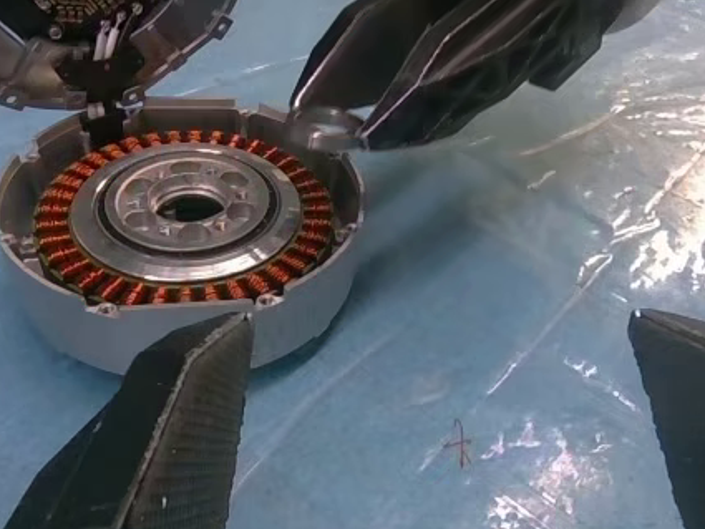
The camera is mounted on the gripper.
* **closest to lens, the point at column 593, row 387 or the point at column 702, row 100:** the point at column 593, row 387
* **the silver hub near column 189, row 203 observed depth:** 179 millimeters
* **the point at column 337, row 158 or the point at column 430, row 526 farther away:** the point at column 337, row 158
* **measured depth of the point at column 632, row 184:** 266 millimeters
* **distance from camera to the point at column 264, row 521:** 145 millimeters
* **direct distance the silver hub near column 189, row 203–the point at column 593, row 387:** 125 millimeters
